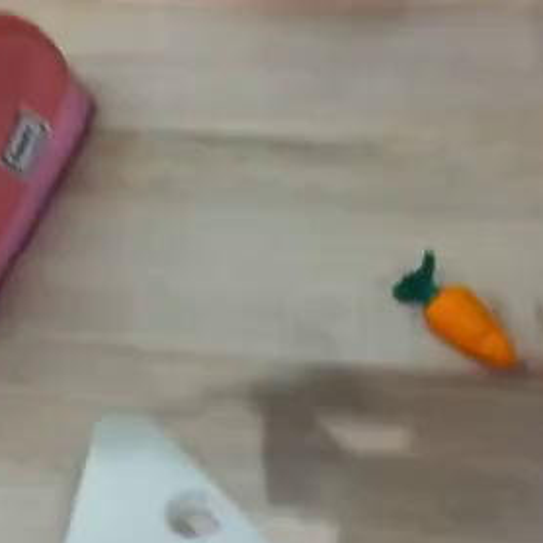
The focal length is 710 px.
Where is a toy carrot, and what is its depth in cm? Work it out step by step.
Pixel: (465, 325)
Endpoints: (410, 271), (507, 368)
Size in pixels = √((507 - 410)² + (368 - 271)²) = 137 px
True size ≈ 8.0 cm
Distance from the camera = focal length · true size / size in pixels = 710 · 8.0 / 137 = 41.5 cm
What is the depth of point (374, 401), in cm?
41.3
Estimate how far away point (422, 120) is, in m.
0.455
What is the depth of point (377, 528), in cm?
40.0
